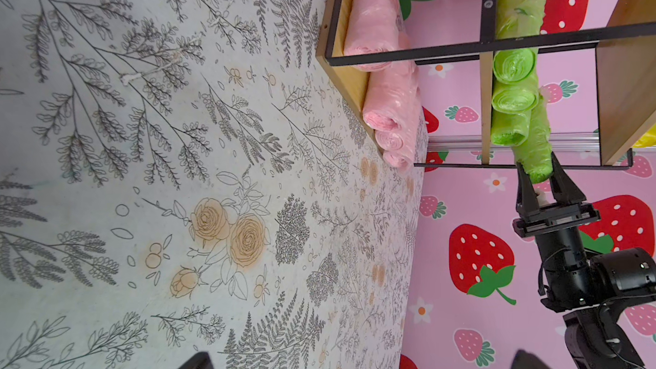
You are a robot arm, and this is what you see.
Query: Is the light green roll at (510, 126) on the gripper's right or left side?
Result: In the photo, the light green roll at (510, 126) is found to the right of the gripper.
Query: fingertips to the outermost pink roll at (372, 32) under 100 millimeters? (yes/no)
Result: no
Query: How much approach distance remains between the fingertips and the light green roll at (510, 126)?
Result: Along the gripper's pointing direction, the light green roll at (510, 126) lies ahead of the fingertips by 34.6 centimeters.
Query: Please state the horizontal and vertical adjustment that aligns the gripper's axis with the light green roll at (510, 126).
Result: The in-plane displacement from the gripper axis to the light green roll at (510, 126) amounts to 19.2 centimeters to the right and 3.1 centimeters down.
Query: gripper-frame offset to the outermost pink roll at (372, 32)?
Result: The hand-frame displacement from the fingertips to the outermost pink roll at (372, 32) is 0.4 centimeters to the right, 7.7 centimeters up and 31.5 centimeters forward.
